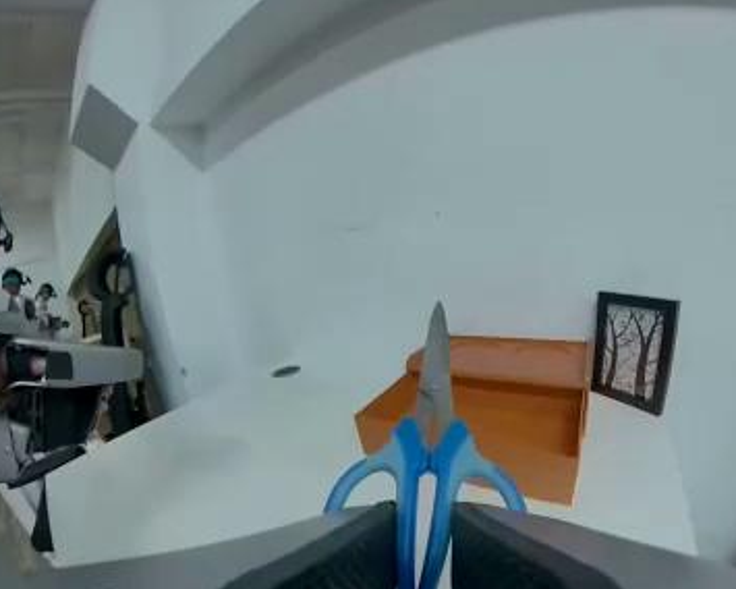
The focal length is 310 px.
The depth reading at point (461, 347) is 47 cm.
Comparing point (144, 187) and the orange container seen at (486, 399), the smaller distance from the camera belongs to the orange container seen at (486, 399).
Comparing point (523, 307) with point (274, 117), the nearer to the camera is point (523, 307).
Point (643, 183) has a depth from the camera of 32 cm.
